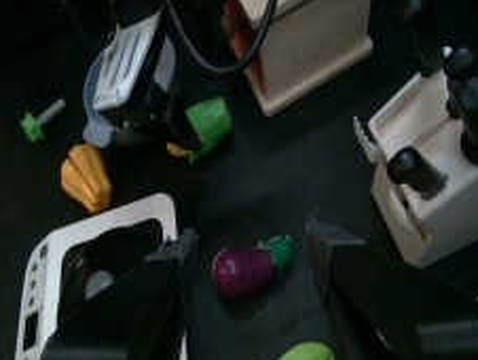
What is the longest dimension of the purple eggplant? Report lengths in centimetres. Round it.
8

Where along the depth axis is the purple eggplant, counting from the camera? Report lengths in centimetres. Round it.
30

